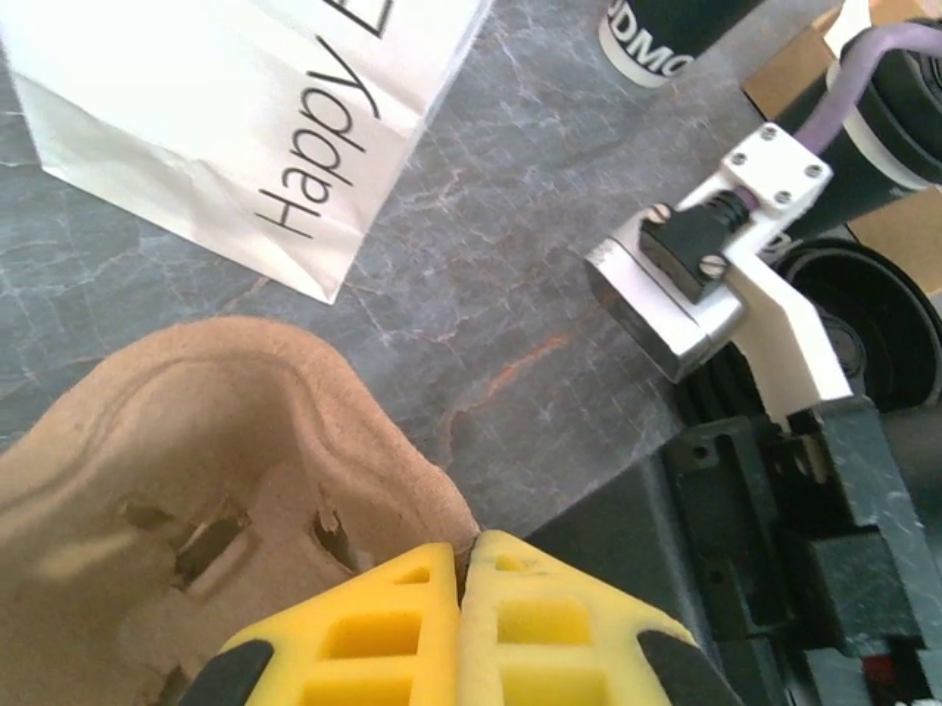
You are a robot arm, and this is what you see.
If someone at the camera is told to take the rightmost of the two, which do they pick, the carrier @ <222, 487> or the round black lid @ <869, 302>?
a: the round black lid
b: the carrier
a
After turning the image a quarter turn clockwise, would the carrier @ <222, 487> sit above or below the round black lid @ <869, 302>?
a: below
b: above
b
